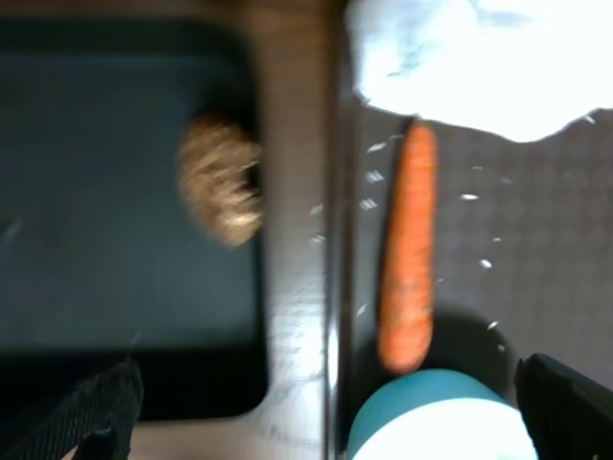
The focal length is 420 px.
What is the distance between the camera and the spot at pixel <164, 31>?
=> 19.4 cm.
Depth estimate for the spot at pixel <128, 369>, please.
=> 9.2 cm.
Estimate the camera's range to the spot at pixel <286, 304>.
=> 23.8 cm.
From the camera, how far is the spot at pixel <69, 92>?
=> 20.4 cm.
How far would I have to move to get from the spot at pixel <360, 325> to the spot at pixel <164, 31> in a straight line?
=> 18.2 cm.
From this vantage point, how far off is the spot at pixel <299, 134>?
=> 21.3 cm.
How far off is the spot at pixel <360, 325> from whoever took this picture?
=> 24.1 cm.
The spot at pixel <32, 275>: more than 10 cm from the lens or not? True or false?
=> True.
